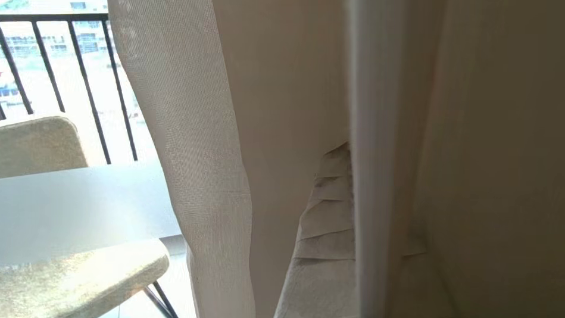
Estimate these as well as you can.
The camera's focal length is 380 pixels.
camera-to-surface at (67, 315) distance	1.19m
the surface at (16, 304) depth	1.22m
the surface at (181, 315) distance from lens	1.56m
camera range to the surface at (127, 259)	1.33m
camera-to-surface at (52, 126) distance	1.49m
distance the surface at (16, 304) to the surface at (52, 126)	0.62m
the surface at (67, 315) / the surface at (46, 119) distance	0.70m
